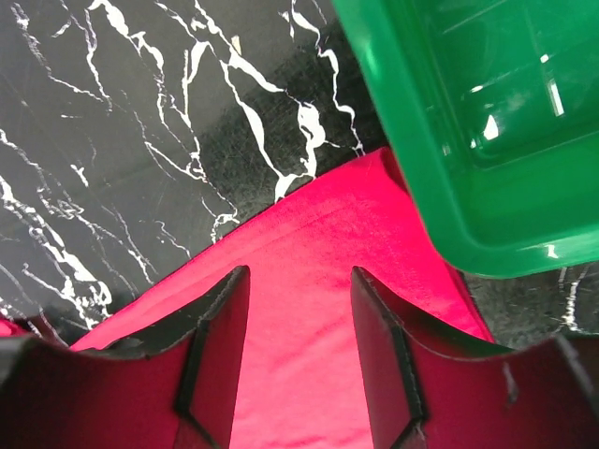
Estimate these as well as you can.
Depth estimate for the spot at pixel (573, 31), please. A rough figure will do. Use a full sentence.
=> Seen from the camera, the spot at pixel (573, 31) lies at a depth of 5in.
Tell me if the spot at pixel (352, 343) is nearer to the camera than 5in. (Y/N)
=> N
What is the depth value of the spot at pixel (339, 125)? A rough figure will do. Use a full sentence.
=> The camera sees the spot at pixel (339, 125) at a depth of 7in.
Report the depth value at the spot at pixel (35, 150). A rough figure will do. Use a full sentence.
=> The estimated depth of the spot at pixel (35, 150) from the camera is 9in.
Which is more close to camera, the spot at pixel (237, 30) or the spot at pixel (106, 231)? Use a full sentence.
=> Comparing the spot at pixel (237, 30) with the spot at pixel (106, 231), the nearer to the camera is the spot at pixel (237, 30).
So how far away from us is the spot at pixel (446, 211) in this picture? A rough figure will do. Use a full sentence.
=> From where the picture was taken, the spot at pixel (446, 211) is about 4in away.
